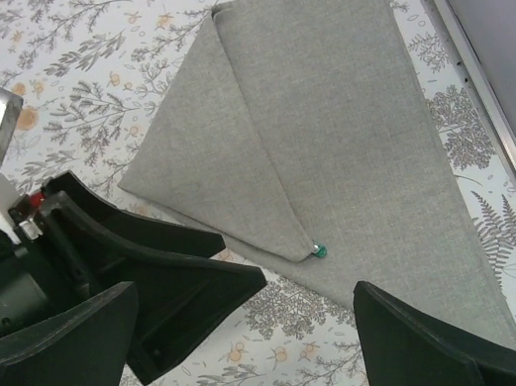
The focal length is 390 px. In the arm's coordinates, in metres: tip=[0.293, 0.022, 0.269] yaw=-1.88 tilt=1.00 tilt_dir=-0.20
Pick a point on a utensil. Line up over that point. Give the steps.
Utensil: at (319, 250)
Going straight down, the gripper lands at: (289, 288)
Gap right in the picture ≈ 0.030 m
Gap up in the picture ≈ 0.038 m
Picture right, in the arm's axes = (cos(yaw), sin(yaw)) = (cos(-1.88), sin(-1.88)) = (-0.304, -0.953)
Picture up, in the arm's axes = (-sin(yaw), cos(yaw)) = (0.953, -0.304)
Move = gap right × picture right + gap up × picture up = 0.030 × (-0.304, -0.953) + 0.038 × (0.953, -0.304) = (0.027, -0.040) m
Goal = tip + move = (0.293, 0.022) + (0.027, -0.040) = (0.320, -0.018) m
Distance to move = √(0.027² + (-0.040)²) = 0.048 m
Lined up already (within 0.02 m)? 0.048 ≥ 0.02, so no
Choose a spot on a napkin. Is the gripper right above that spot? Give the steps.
Napkin: at (347, 130)
Going straight down, the gripper lands at: (289, 288)
Gap right in the picture ≈ 0.062 m
Gap up in the picture ≈ 0.165 m
Picture right, in the arm's axes = (cos(yaw), sin(yaw)) = (cos(-1.88), sin(-1.88)) = (-0.304, -0.953)
Picture up, in the arm's axes = (-sin(yaw), cos(yaw)) = (0.953, -0.304)
Move = gap right × picture right + gap up × picture up = 0.062 × (-0.304, -0.953) + 0.165 × (0.953, -0.304) = (0.138, -0.109) m
Goal = tip + move = (0.293, 0.022) + (0.138, -0.109) = (0.431, -0.087) m
Distance to move = √(0.138² + (-0.109)²) = 0.176 m
Lined up (within 0.02 m)? 0.176 ≥ 0.02, so no
